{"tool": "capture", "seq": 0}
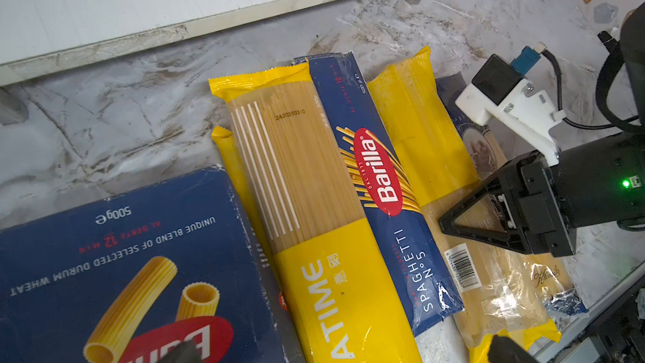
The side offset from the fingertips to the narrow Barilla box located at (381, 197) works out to 3.2cm to the right.
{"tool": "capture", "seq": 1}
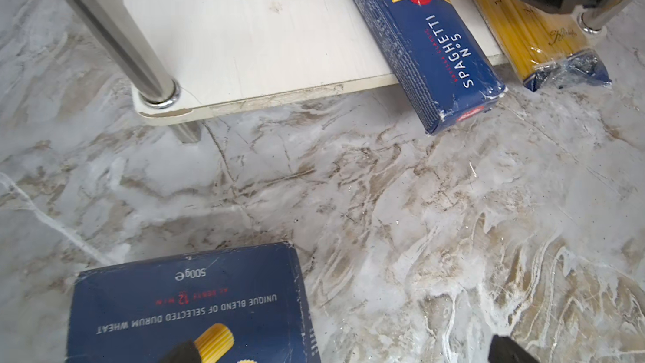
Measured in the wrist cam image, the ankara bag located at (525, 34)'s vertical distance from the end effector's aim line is 8.4cm up.
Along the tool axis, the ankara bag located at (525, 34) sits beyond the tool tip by 25.9cm.
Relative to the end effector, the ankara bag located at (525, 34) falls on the right.
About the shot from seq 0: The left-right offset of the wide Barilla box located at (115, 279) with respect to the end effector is 13.4cm to the left.
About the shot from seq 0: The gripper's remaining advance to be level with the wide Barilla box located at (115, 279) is 6.7cm.
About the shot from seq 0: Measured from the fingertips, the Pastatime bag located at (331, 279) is 12.4cm away.
